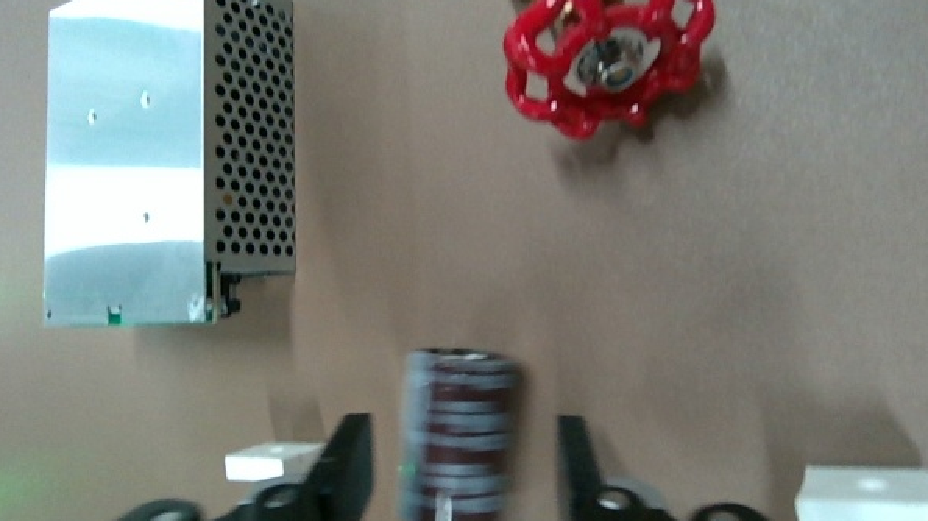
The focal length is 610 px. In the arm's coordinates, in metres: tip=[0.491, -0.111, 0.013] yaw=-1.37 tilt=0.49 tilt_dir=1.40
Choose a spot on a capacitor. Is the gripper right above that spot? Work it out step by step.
Capacitor: pixel (459, 439)
Going straight down, the gripper lands at: (461, 467)
Offset right in the image ≈ 0.000 m
Offset up in the image ≈ 0.008 m
Image right, in the arm's axes = (cos(yaw), sin(yaw)) = (cos(-1.37), sin(-1.37)) = (0.199, -0.980)
Image up, in the arm's axes = (-sin(yaw), cos(yaw)) = (0.980, 0.199)
Move = offset right × image right + offset up × image up = 0.000 × (0.199, -0.980) + 0.008 × (0.980, 0.199) = (0.008, 0.002) m
New position = tip + move = (0.491, -0.111) + (0.008, 0.002) = (0.499, -0.109) m
Distance to move = √(0.008² + 0.002²) = 0.008 m
Lined up (within 0.02 m)? 0.008 < 0.02, so yes
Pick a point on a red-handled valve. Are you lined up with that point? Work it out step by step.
Red-handled valve: pixel (605, 35)
Going straight down, the gripper lands at: (461, 467)
Offset right in the image ≈ 0.051 m
Offset up in the image ≈ 0.102 m
Image right, in the arm's axes = (cos(yaw), sin(yaw)) = (cos(-1.37), sin(-1.37)) = (0.199, -0.980)
Image up, in the arm's axes = (-sin(yaw), cos(yaw)) = (0.980, 0.199)
Move = offset right × image right + offset up × image up = 0.051 × (0.199, -0.980) + 0.102 × (0.980, 0.199) = (0.110, -0.030) m
New position = tip + move = (0.491, -0.111) + (0.110, -0.030) = (0.601, -0.141) m
Distance to move = √(0.110² + (-0.030)²) = 0.114 m
Lined up (within 0.02 m)? 0.114 ≥ 0.02, so no
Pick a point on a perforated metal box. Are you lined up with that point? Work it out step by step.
Perforated metal box: pixel (167, 139)
Going straight down, the gripper lands at: (461, 467)
Offset right in the image ≈ -0.103 m
Offset up in the image ≈ 0.102 m
Image right, in the arm's axes = (cos(yaw), sin(yaw)) = (cos(-1.37), sin(-1.37)) = (0.199, -0.980)
Image up, in the arm's axes = (-sin(yaw), cos(yaw)) = (0.980, 0.199)
Move = offset right × image right + offset up × image up = -0.103 × (0.199, -0.980) + 0.102 × (0.980, 0.199) = (0.079, 0.121) m
New position = tip + move = (0.491, -0.111) + (0.079, 0.121) = (0.570, 0.010) m
Distance to move = √(0.079² + 0.121²) = 0.145 m
Lined up (within 0.02 m)? 0.145 ≥ 0.02, so no
